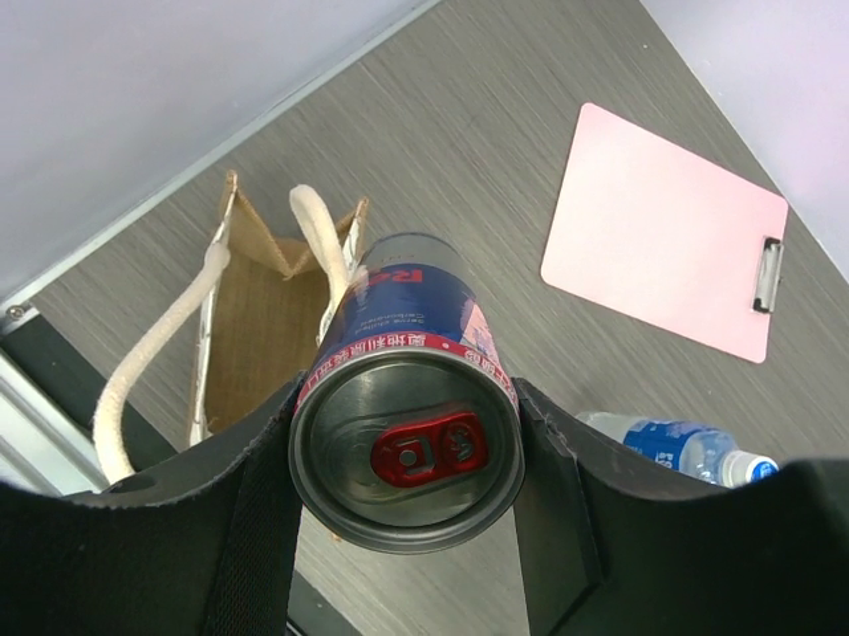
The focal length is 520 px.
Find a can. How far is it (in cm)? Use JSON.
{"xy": [407, 460], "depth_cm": 11.2}
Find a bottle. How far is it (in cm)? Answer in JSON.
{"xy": [703, 451], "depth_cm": 37.7}
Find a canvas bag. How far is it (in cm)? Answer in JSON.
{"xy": [267, 308], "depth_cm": 46.3}
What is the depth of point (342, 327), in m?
0.131
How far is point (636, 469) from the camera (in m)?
0.081
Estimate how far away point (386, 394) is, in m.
0.112
